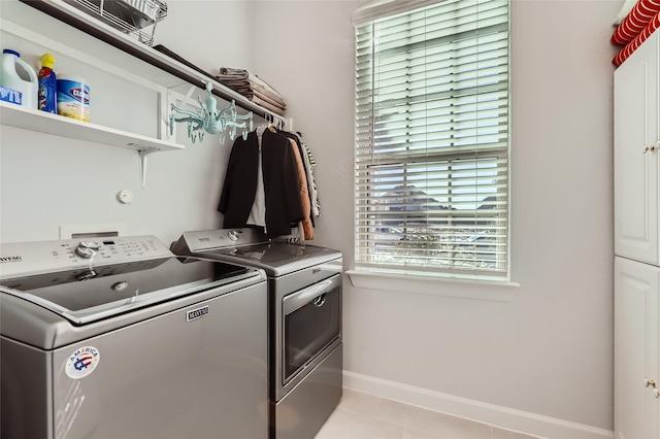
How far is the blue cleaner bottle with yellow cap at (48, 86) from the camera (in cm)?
107.6
